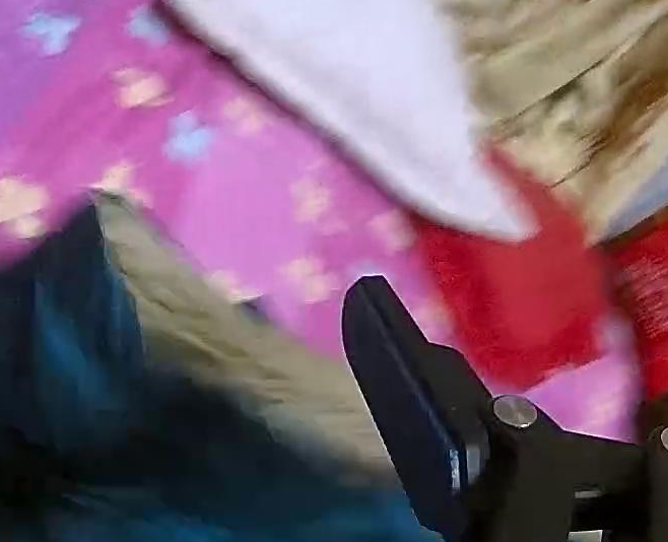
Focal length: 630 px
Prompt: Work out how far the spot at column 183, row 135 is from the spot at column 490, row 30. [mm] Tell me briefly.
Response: Straight-line distance, the spot at column 183, row 135 to the spot at column 490, row 30: 580 mm.

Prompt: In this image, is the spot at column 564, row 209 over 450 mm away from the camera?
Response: yes

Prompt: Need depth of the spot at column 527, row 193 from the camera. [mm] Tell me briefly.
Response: The spot at column 527, row 193 appears at a camera distance of 732 mm.

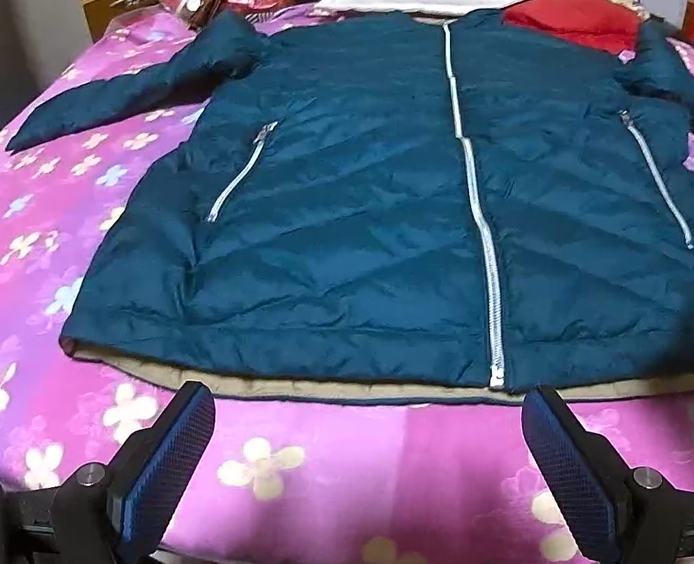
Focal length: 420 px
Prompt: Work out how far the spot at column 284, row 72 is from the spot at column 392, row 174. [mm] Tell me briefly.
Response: Straight-line distance, the spot at column 284, row 72 to the spot at column 392, row 174: 256 mm.

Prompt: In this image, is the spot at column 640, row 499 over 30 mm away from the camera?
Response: yes

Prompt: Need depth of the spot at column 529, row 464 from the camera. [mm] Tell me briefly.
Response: The spot at column 529, row 464 appears at a camera distance of 184 mm.

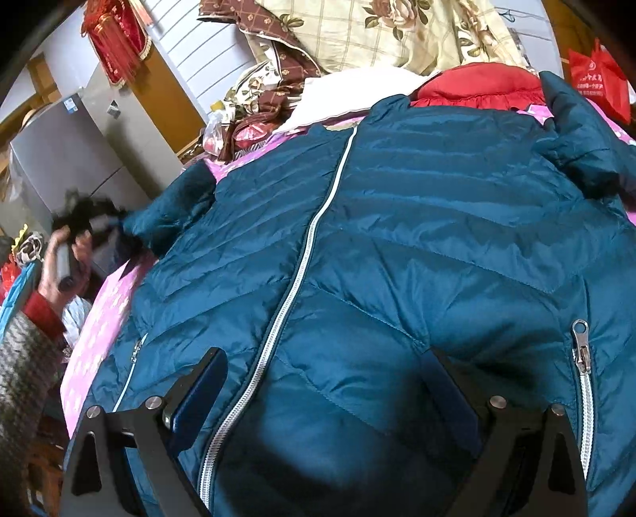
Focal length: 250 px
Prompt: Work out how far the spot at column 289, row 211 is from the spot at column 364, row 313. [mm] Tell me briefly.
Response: Straight-line distance, the spot at column 289, row 211 to the spot at column 364, row 313: 140 mm.

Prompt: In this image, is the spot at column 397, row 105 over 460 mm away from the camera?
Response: no

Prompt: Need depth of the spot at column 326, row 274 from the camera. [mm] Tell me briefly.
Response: The spot at column 326, row 274 appears at a camera distance of 162 mm.

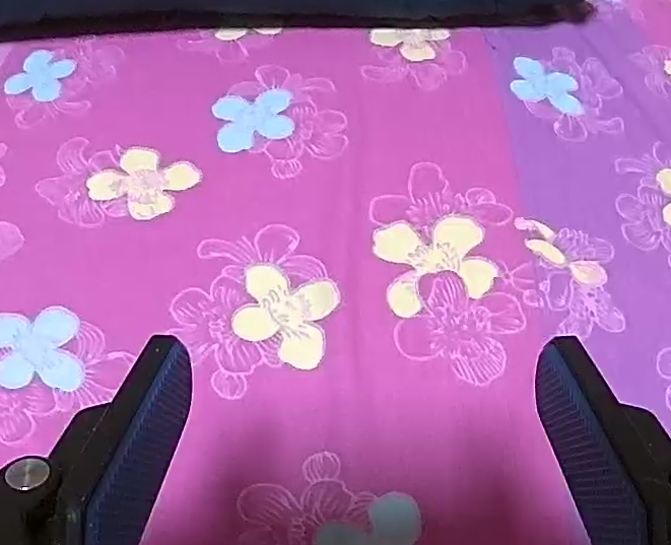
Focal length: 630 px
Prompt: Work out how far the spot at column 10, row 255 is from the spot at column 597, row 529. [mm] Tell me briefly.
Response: Straight-line distance, the spot at column 10, row 255 to the spot at column 597, row 529: 223 mm.

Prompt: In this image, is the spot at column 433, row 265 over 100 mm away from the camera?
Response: yes

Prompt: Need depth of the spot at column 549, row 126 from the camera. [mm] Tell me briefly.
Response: The spot at column 549, row 126 appears at a camera distance of 271 mm.

